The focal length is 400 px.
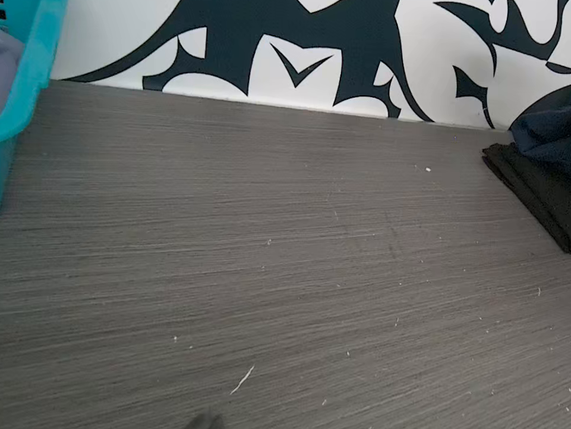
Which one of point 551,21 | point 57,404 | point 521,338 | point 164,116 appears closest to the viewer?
point 57,404

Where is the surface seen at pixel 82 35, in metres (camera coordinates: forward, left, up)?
(0.501, 0.204, 0.179)

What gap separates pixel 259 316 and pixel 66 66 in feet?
1.18

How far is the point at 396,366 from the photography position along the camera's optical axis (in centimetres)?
33.2

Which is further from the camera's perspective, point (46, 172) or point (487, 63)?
point (487, 63)

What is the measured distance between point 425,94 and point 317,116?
0.21m

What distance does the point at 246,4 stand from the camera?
19.61 inches

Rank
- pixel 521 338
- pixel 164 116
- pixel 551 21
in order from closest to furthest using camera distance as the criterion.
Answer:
pixel 521 338 < pixel 164 116 < pixel 551 21

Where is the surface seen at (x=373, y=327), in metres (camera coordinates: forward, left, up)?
(0.353, -0.081, -0.095)

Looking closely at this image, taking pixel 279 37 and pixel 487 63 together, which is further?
pixel 487 63

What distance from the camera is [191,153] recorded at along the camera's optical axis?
459mm

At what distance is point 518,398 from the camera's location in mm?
326

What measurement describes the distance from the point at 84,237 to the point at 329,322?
20.4 cm

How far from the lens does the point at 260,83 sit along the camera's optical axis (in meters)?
0.57

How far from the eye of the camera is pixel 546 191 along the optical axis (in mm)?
515

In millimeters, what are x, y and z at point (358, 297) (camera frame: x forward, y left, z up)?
(373, -71, -73)

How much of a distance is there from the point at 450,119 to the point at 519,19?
0.18m

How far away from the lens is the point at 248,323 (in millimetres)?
341

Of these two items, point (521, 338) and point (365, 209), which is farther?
point (365, 209)

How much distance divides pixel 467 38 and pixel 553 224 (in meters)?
0.30

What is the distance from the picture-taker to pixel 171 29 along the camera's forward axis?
20.02 inches

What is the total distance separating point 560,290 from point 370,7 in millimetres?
423

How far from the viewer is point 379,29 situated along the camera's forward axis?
54.1 centimetres
